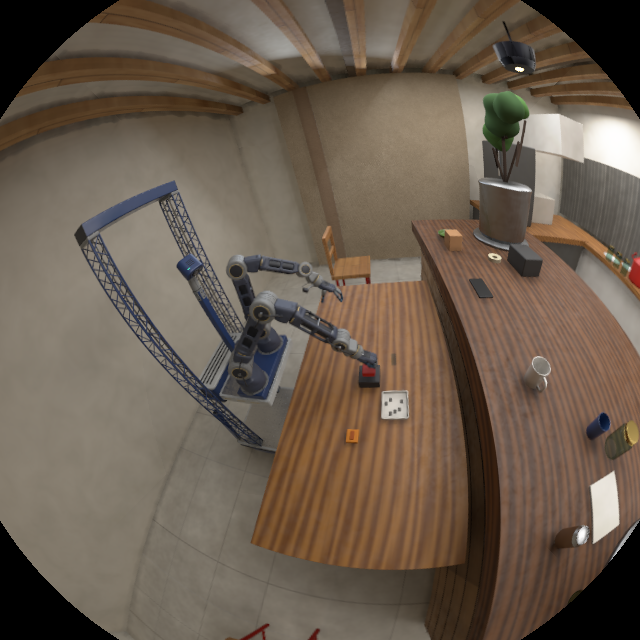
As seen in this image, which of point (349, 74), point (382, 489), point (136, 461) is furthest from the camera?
point (349, 74)

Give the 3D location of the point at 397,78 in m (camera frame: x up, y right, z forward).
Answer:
(3.182, 1.021, 1.643)

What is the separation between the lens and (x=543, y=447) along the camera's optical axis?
38.7 cm

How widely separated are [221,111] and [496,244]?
12.069ft

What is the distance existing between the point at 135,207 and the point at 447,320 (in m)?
1.86

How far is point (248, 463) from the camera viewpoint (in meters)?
1.61

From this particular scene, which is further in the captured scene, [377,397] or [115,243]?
[115,243]

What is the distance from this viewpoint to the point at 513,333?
29.50 inches

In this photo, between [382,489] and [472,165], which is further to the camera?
[472,165]

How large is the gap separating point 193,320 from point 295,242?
242.9 cm

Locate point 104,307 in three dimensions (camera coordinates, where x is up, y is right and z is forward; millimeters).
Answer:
(98, -1694, 1219)

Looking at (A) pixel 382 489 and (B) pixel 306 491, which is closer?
(A) pixel 382 489

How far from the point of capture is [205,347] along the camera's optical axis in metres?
2.40

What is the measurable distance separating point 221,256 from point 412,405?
2772 millimetres

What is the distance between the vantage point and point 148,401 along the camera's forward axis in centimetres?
155.7

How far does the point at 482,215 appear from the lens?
131.6cm

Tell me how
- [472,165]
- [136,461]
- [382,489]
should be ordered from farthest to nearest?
[472,165], [136,461], [382,489]

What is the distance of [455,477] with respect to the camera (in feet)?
1.98

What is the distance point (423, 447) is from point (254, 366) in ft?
2.82

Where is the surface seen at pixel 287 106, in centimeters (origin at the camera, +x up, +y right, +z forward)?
(299.5, -45.6, 217.3)

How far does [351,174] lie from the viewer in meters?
2.78

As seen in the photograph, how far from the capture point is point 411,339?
118.4 cm

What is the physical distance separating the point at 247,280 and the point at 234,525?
1828mm
